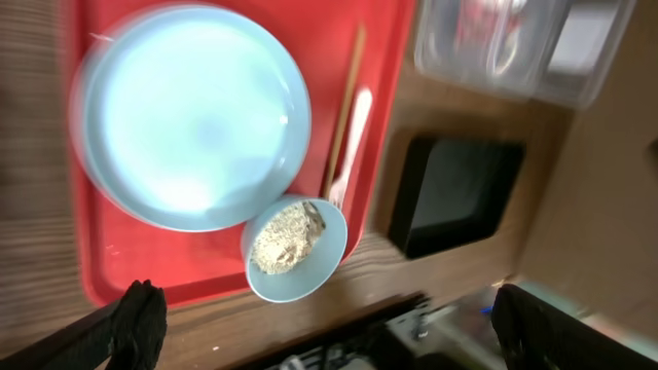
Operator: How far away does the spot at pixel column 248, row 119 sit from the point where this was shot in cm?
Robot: approximately 30.8 cm
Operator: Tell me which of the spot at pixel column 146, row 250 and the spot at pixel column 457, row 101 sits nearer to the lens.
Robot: the spot at pixel column 146, row 250
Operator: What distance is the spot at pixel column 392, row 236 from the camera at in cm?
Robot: approximately 49.4 cm
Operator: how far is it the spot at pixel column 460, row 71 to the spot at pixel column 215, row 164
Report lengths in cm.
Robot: approximately 35.7 cm
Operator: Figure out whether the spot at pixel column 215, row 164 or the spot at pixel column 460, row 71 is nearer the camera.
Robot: the spot at pixel column 215, row 164
